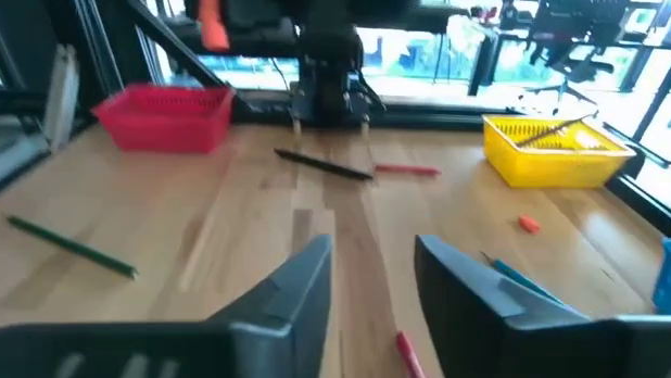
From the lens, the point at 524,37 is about 200 cm away.
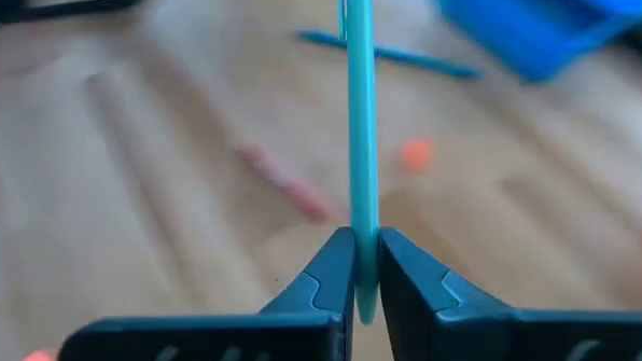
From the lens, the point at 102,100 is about 31 cm away.
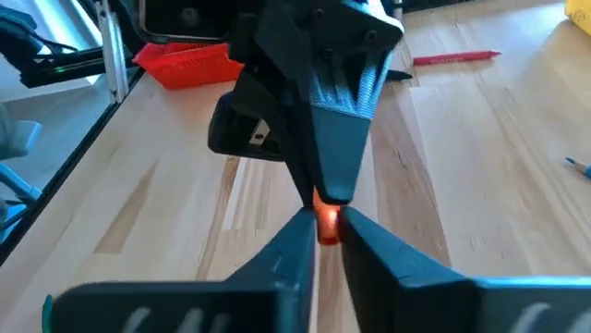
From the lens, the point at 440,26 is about 37 cm away.
